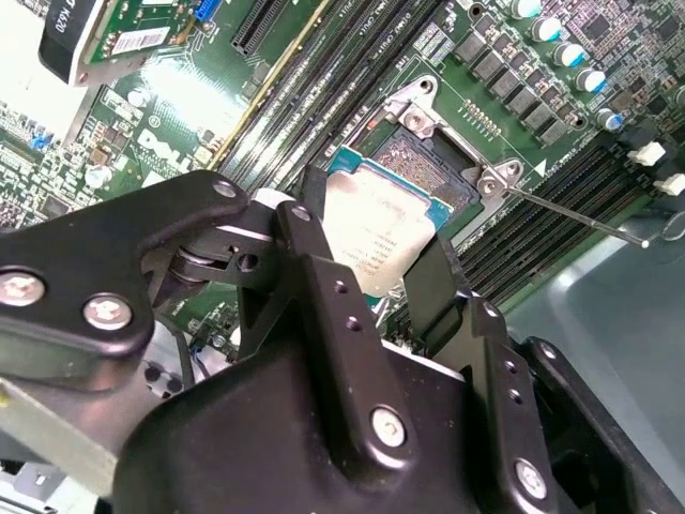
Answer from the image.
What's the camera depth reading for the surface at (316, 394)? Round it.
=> 7 centimetres
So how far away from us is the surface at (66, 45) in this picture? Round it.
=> 11 centimetres
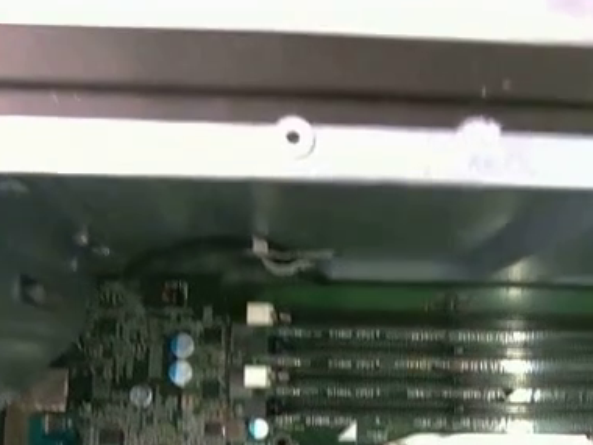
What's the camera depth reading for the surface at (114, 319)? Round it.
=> 22 centimetres
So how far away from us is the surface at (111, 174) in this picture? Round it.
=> 7 centimetres
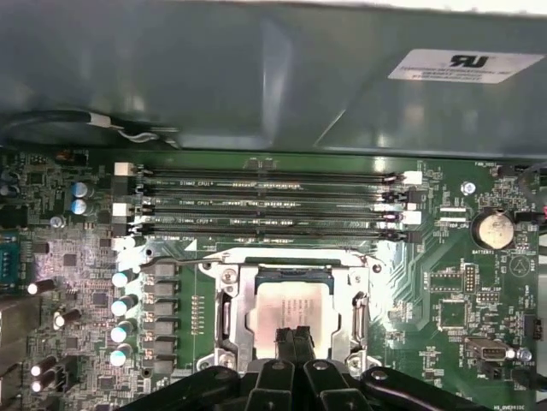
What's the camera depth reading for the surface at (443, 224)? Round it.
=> 19 centimetres
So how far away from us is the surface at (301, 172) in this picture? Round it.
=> 19 centimetres
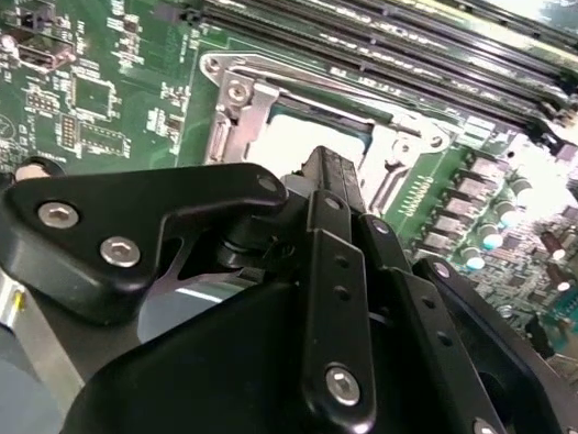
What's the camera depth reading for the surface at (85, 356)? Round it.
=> 7 centimetres
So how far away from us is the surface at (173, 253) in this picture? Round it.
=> 10 centimetres
